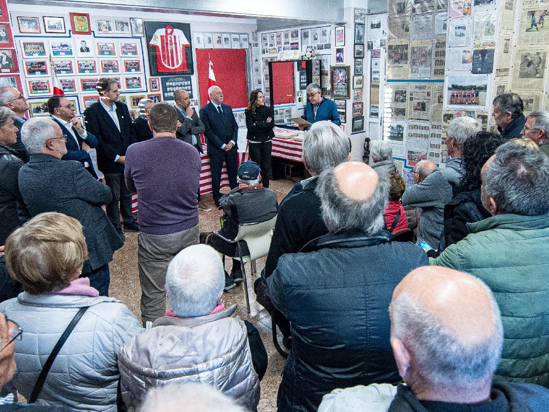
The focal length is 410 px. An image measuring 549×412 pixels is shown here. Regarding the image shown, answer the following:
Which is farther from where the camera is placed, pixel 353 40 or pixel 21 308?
pixel 353 40

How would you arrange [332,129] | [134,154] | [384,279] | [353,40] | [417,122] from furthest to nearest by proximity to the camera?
[353,40], [417,122], [134,154], [332,129], [384,279]

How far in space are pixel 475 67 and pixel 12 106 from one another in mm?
4048

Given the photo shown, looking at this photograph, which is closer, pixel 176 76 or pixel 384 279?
pixel 384 279

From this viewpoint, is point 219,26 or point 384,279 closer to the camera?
point 384,279

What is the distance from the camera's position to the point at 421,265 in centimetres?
129

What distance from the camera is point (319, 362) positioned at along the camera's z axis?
4.32 ft

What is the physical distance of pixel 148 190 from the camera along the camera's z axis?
8.92 ft

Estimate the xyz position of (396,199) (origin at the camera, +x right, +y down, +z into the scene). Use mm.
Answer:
(788, -44, 2555)

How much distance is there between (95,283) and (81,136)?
7.61 ft

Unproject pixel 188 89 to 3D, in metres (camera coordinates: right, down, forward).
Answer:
(-1.87, -2.58, 9.07)

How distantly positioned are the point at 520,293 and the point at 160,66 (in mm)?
8561

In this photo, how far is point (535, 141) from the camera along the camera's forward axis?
2.63m

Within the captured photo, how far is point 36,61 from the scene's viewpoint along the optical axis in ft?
23.2

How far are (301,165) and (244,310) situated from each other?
4384mm

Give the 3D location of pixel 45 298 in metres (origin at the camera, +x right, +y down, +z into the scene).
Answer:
(-0.74, 0.30, 1.38)

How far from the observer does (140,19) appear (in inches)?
321

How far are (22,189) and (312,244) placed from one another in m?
1.78

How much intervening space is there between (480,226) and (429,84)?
325 cm

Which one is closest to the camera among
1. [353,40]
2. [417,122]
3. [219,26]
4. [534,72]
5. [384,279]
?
[384,279]

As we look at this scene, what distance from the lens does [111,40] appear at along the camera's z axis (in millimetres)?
7818

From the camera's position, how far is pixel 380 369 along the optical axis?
1290 mm

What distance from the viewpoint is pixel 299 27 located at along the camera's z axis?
8.64 metres
